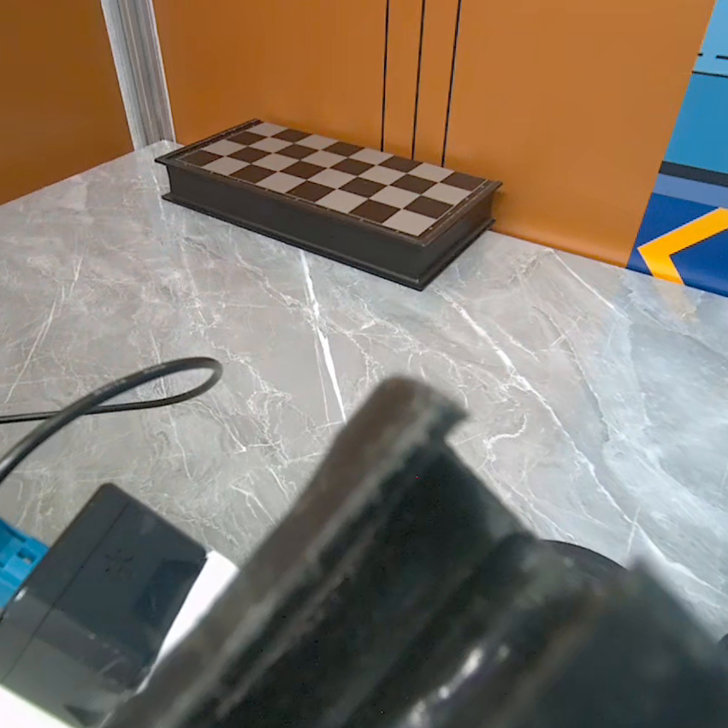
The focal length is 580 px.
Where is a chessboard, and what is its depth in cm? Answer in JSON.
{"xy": [377, 210], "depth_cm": 50.8}
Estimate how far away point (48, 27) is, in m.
0.621
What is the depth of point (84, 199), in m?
0.604
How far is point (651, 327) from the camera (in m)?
0.456
